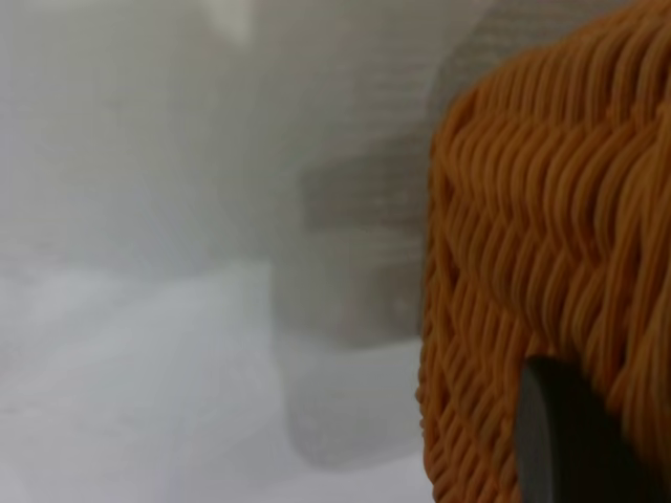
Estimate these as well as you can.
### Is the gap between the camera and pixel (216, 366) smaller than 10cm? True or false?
False

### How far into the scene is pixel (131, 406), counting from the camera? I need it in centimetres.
21.4cm

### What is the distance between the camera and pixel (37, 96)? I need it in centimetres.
16.6cm

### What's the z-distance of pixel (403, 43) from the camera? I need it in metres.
0.190m

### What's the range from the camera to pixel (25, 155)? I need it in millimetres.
170mm

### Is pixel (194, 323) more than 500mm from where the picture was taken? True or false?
False

